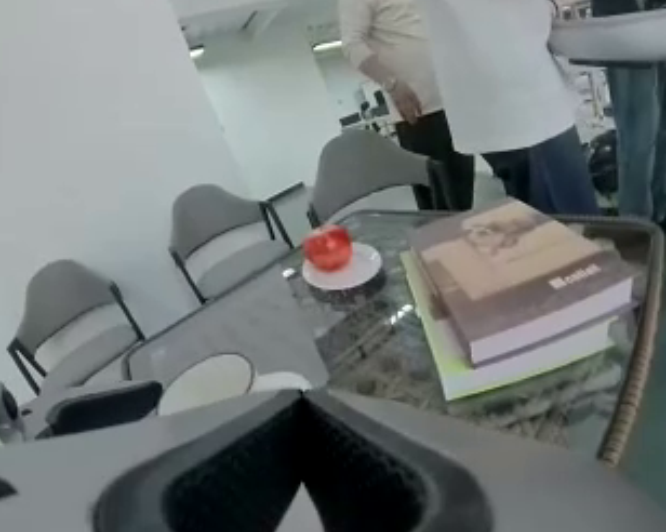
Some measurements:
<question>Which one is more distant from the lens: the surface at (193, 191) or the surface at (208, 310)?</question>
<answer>the surface at (193, 191)</answer>
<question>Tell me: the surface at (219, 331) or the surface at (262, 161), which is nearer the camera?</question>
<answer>the surface at (219, 331)</answer>
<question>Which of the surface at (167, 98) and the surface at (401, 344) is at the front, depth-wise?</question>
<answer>the surface at (401, 344)</answer>
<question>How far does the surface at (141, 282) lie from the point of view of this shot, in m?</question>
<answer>1.41m</answer>
